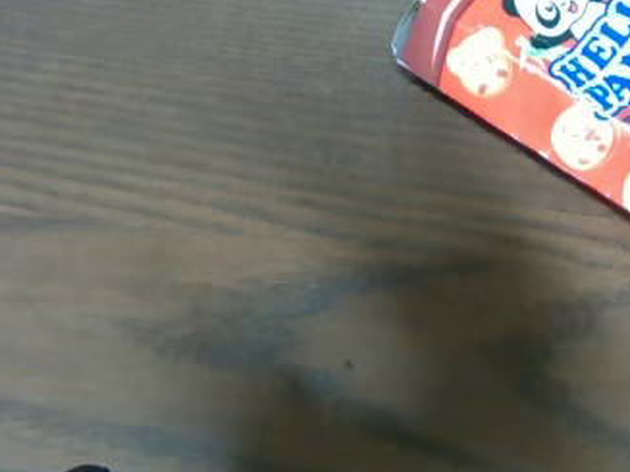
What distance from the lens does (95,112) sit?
25.1 cm

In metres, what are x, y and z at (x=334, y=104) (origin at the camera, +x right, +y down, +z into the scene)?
(0.008, -0.050, 0.244)

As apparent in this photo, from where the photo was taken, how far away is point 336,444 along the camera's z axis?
0.190 metres

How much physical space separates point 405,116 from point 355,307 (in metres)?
0.078

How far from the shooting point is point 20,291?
0.222 m

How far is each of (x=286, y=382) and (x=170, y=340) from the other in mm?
41

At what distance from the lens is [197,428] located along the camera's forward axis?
0.645 ft

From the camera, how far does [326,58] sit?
253mm

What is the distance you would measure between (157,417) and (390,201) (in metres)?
0.105

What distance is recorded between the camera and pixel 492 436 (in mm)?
186

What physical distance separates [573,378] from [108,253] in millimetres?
161

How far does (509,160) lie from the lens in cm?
22.7

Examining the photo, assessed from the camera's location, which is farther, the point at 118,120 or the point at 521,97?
the point at 118,120

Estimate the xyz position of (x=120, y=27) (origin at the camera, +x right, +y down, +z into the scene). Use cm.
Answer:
(-7.6, -8.2, 26.8)

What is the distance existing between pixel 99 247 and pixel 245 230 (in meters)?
0.050

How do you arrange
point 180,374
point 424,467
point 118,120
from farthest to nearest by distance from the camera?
1. point 118,120
2. point 180,374
3. point 424,467

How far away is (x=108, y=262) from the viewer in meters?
0.224

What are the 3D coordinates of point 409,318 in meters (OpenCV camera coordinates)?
(0.032, 0.028, 0.205)

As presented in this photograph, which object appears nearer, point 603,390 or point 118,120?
point 603,390

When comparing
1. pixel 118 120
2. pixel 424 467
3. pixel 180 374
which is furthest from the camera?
pixel 118 120

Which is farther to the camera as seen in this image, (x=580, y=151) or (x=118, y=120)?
(x=118, y=120)

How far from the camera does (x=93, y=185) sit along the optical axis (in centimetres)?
23.7

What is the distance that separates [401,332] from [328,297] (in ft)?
0.089
